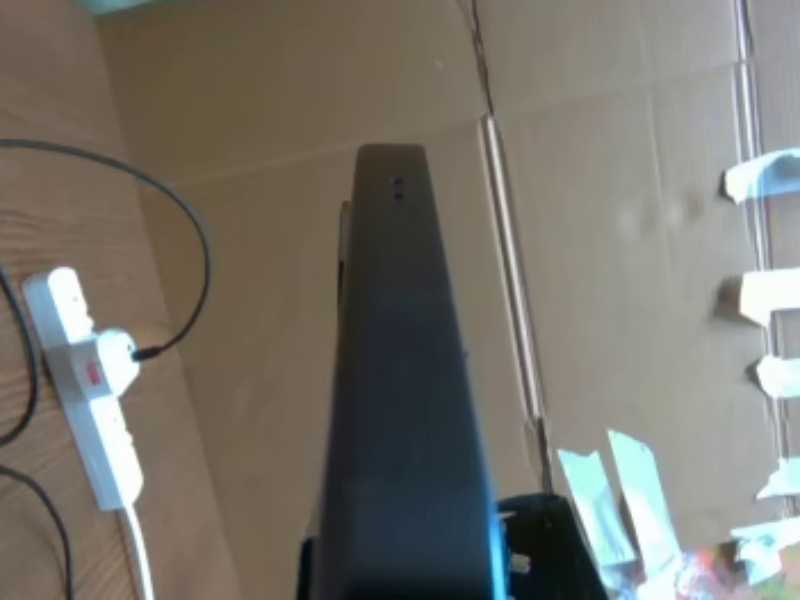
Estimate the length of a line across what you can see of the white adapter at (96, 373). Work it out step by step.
Actual size ~ 20.2 cm
Edge pixels: (60, 269), (139, 492)
Apparent size = sqrt((139 - 60)**2 + (492 - 269)**2) = 237 px
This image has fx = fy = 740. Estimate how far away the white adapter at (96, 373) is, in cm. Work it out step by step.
Depth = focal length * actual size / apparent size = 740 * 20.2 / 237 = 63.1 cm
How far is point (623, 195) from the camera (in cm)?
89.7
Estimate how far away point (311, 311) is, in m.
0.948
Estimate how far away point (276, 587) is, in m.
1.014
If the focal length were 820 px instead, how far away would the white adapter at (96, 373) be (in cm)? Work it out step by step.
Depth = focal length * actual size / apparent size = 820 * 20.2 / 237 = 69.9 cm
